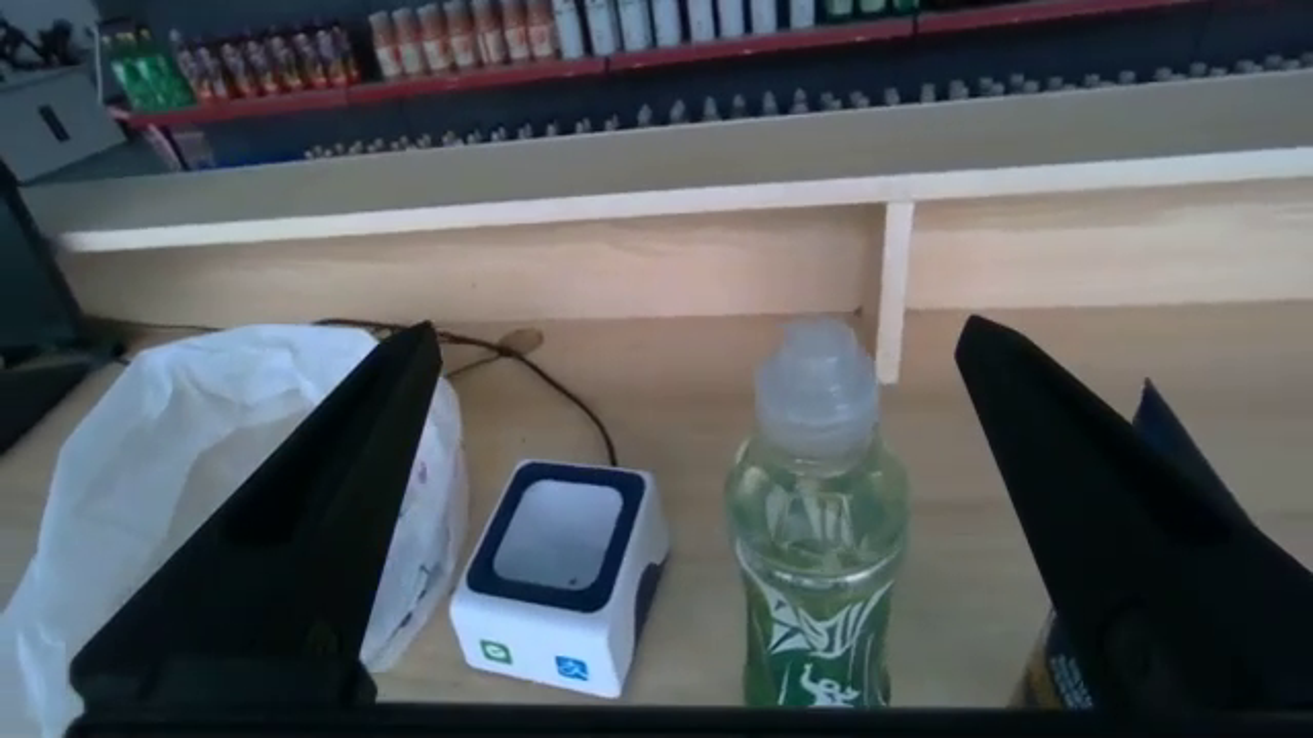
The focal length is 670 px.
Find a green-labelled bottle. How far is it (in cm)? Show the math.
Location: (815, 538)
Edges: (729, 513), (907, 513)
Size in the image = 907 - 729 = 178 px
Real size: about 6.2 cm
Depth = focal length * real size / size in the image = 670 * 6.2 / 178 = 23.3 cm
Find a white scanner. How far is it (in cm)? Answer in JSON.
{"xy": [559, 564], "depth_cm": 36.7}
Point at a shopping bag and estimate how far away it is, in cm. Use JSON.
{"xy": [185, 482], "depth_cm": 53.9}
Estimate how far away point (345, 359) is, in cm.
51.4
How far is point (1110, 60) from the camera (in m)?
1.686
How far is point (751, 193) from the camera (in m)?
0.413
